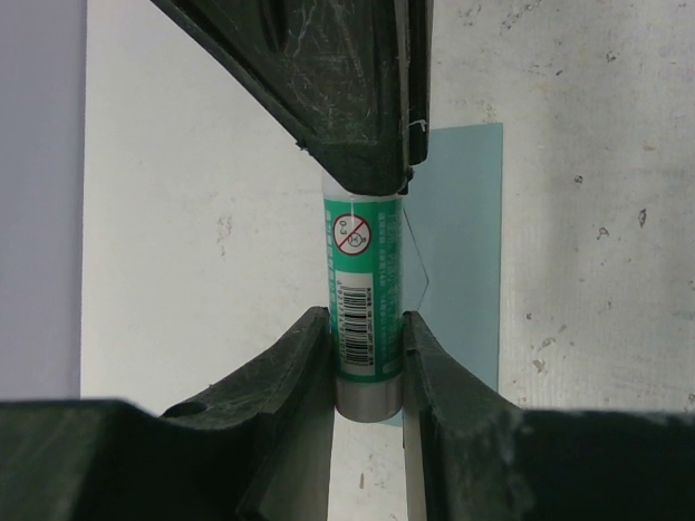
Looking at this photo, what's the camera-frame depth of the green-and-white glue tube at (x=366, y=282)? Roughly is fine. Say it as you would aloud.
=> One hundred sixteen millimetres.
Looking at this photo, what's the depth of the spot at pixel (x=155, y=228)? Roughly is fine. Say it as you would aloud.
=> Four hundred ninety-three millimetres.
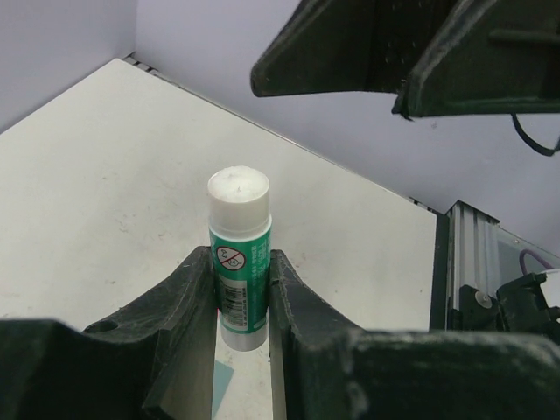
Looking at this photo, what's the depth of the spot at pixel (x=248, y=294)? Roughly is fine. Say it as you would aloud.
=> Ninety-five millimetres.
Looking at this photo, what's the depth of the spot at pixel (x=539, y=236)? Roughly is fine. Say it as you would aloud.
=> Seven hundred eighty-six millimetres.
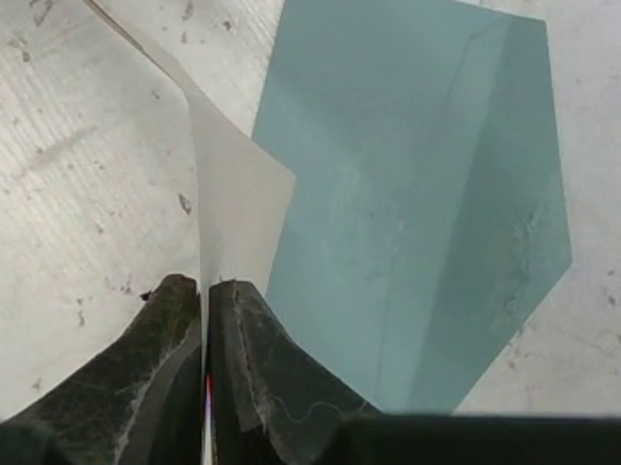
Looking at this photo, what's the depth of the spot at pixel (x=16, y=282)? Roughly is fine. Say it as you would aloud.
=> Three hundred ninety millimetres.
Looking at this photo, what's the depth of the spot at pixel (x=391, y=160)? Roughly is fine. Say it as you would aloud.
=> Three hundred ninety-four millimetres.
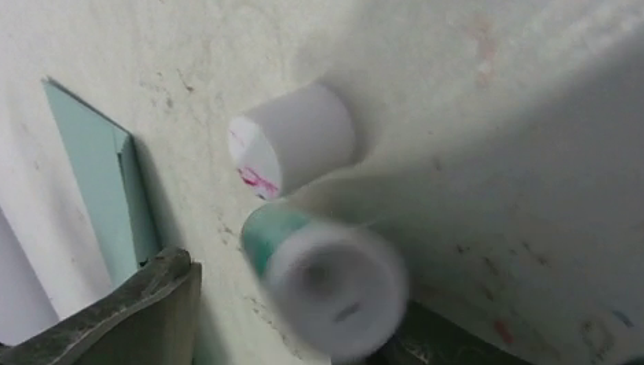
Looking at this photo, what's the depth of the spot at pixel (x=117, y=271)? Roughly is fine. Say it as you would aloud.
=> Three hundred seventy-seven millimetres.
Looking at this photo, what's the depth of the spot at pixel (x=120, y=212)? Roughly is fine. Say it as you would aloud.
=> Three hundred sixteen millimetres.
